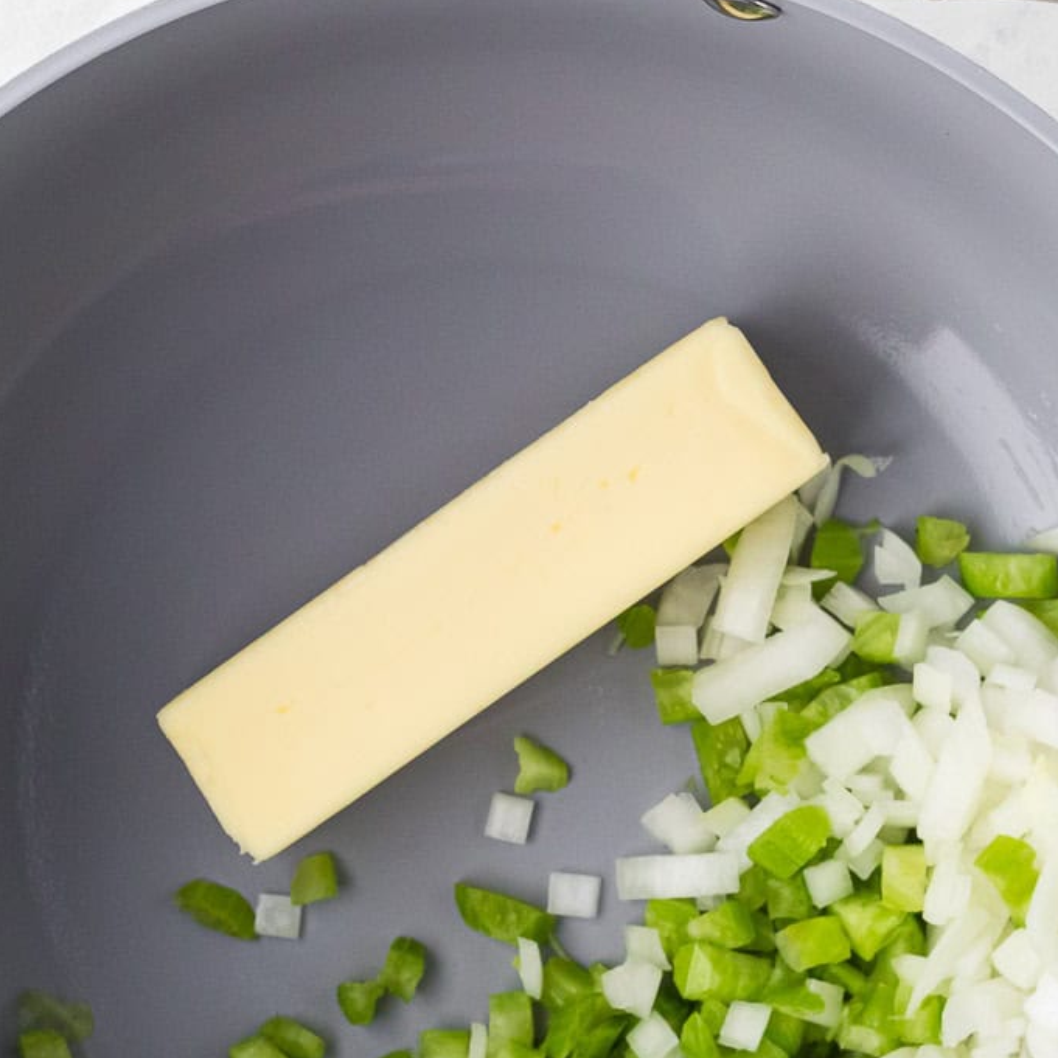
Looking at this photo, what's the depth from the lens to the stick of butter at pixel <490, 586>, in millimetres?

454 mm

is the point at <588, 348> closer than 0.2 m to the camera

no

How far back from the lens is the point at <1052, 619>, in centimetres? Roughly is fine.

47 cm

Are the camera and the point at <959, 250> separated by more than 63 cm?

no

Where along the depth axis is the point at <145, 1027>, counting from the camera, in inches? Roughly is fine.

19 in

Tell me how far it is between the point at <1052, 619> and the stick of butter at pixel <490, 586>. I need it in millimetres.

96 mm

